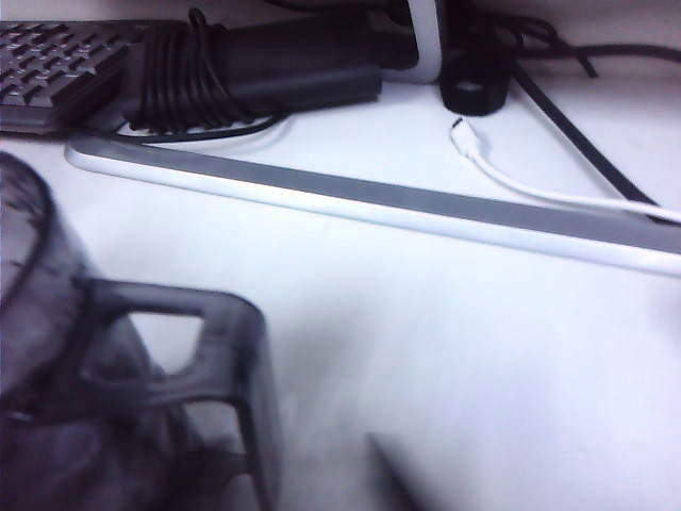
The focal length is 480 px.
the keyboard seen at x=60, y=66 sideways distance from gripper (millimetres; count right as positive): -167
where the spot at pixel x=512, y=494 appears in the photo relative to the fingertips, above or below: below
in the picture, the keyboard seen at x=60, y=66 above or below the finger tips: above
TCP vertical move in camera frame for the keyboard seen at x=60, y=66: up
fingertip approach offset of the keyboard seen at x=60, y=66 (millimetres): 240
